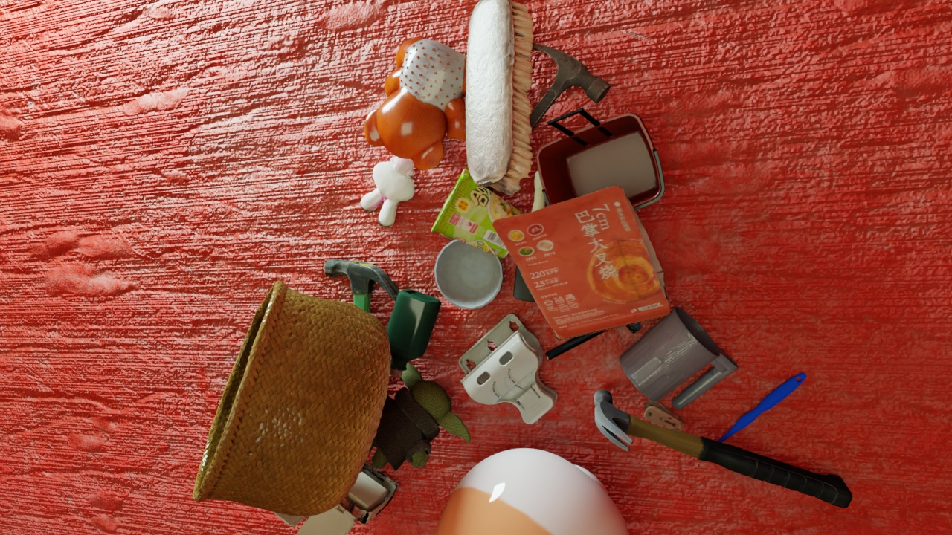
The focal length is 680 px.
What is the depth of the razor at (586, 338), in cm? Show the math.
Opposite edges: (545, 353), (640, 323)
Physical size parallel to the image plane ≈ 14.2 cm
Size in the image = √((640 - 545)² + (353 - 323)²) = 100 px
Depth = focal length × physical size / size in the image = 680 × 14.2 / 100 = 96.6 cm
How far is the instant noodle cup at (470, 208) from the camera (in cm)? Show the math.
Opposite edges: (433, 224), (508, 253)
Physical size parallel to the image plane ≈ 11.1 cm
Size in the image = √((508 - 433)² + (253 - 224)²) = 80 px
Depth = focal length × physical size / size in the image = 680 × 11.1 / 80 = 94.3 cm
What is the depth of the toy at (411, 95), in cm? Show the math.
Opposite edges: (452, 48), (401, 158)
Physical size parallel to the image plane ≈ 17.5 cm
Size in the image = √((452 - 401)² + (158 - 48)²) = 121 px
Depth = focal length × physical size / size in the image = 680 × 17.5 / 121 = 98.3 cm
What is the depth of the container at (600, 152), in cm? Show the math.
Opposite edges: (536, 159), (659, 159)
Physical size parallel to the image plane ≈ 15.3 cm
Size in the image = 659 - 536 = 123 px
Depth = focal length × physical size / size in the image = 680 × 15.3 / 123 = 84.6 cm
